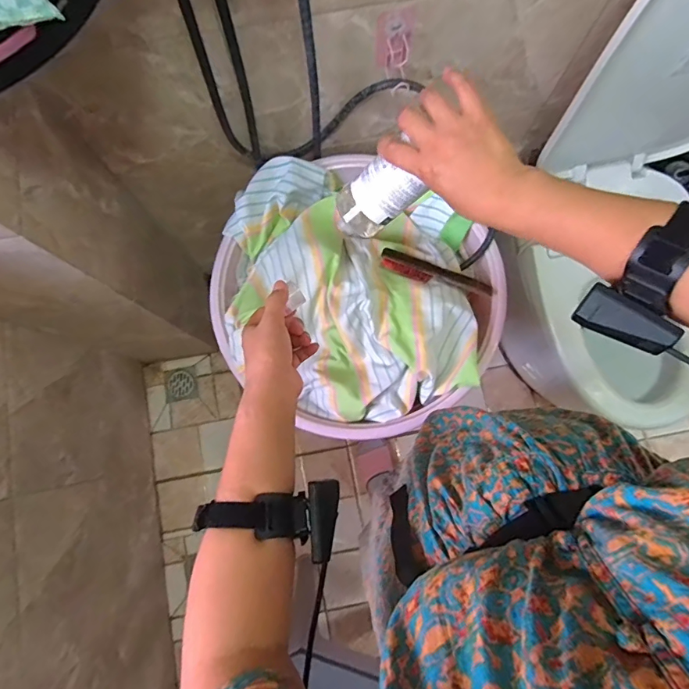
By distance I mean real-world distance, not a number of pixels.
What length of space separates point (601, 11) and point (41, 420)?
1.263m

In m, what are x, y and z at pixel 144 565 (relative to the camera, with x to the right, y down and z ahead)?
(-0.538, 0.593, 1.200)

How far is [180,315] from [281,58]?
0.659 metres

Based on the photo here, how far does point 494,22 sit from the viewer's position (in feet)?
2.465

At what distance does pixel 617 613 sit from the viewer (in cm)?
23.7

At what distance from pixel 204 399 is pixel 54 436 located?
0.499 m

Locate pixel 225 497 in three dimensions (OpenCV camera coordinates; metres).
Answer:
(-0.100, 0.129, 0.376)

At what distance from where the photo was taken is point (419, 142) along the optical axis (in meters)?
0.419

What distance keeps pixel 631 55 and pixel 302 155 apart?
59.0cm

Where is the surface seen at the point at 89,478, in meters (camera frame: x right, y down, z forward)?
(-0.587, 0.308, 1.028)

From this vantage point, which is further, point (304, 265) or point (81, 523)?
point (81, 523)

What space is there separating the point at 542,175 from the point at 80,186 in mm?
717

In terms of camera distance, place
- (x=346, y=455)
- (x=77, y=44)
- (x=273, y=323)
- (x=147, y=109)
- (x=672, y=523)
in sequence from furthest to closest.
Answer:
(x=346, y=455), (x=147, y=109), (x=77, y=44), (x=273, y=323), (x=672, y=523)

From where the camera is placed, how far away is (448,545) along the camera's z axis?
36.3 cm

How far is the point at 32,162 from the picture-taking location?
24.65 inches

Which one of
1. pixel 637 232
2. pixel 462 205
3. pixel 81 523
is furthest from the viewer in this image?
pixel 81 523

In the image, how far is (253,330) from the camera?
0.467m

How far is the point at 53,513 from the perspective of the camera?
0.892 meters

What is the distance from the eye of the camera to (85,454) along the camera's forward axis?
3.359ft

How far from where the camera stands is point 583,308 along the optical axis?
355 mm

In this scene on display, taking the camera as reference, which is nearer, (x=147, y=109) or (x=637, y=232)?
(x=637, y=232)

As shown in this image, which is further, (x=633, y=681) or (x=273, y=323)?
(x=273, y=323)

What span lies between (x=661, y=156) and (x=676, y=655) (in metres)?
1.095
